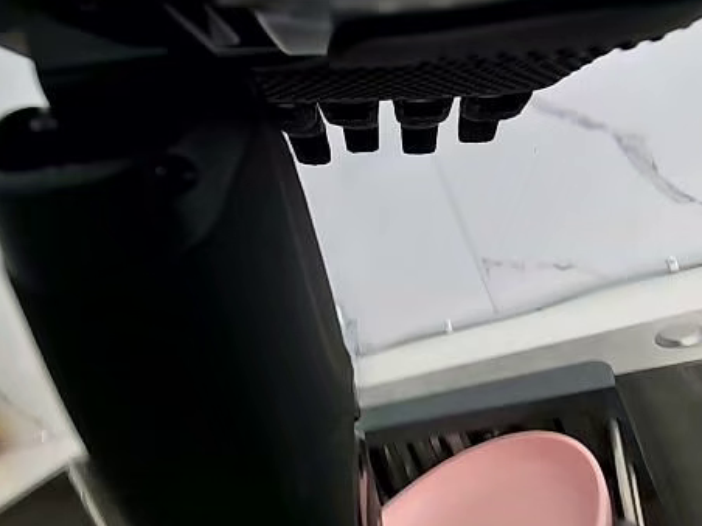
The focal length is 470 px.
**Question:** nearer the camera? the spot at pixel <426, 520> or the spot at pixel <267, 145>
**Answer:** spot at pixel <267, 145>

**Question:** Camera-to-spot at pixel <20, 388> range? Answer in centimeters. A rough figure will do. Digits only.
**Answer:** 86

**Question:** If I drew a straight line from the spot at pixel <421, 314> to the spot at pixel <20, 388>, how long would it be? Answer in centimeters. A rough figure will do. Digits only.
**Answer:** 75

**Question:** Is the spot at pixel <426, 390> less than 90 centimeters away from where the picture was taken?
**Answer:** Yes.

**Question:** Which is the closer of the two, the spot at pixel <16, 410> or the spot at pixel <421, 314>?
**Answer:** spot at pixel <421, 314>

